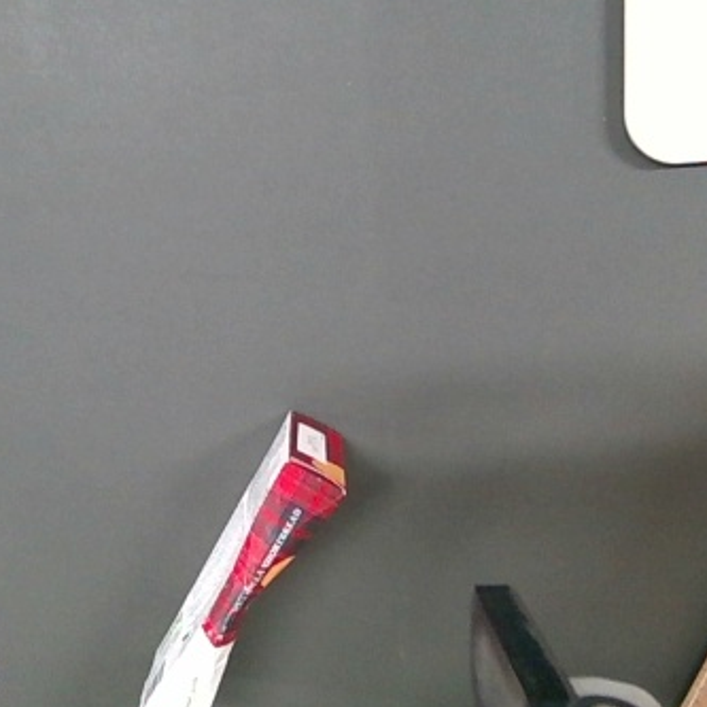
> How far is the cookie box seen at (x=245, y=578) beyond where the jaws currently end, along the gripper axis, in inches? Answer in a sentence.
Moving straight along its axis, the tool tip reaches the level of the cookie box after 11.9 inches.
